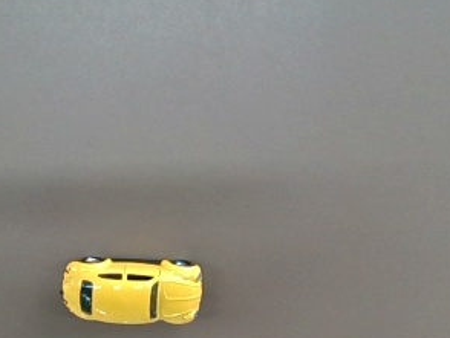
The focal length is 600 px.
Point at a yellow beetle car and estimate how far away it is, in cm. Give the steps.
Position in the image: (104, 289)
Edges: (61, 288), (201, 293)
Size in pixels = √((201 - 61)² + (293 - 288)²) = 140 px
Actual size ≈ 10.2 cm
Distance = focal length · actual size / size in pixels = 600 · 10.2 / 140 = 43.7 cm
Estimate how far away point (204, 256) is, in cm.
46.1
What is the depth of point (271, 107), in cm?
43.3
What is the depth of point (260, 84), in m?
0.43
